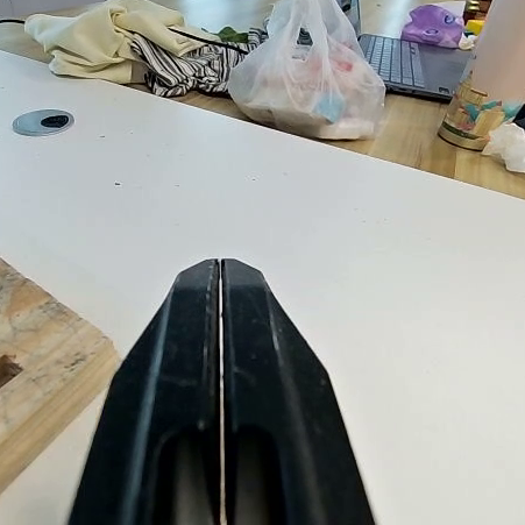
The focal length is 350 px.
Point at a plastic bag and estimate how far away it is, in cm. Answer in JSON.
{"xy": [314, 87], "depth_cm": 39.8}
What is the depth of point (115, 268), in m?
0.243
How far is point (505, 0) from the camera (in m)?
0.346
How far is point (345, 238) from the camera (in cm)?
28.2
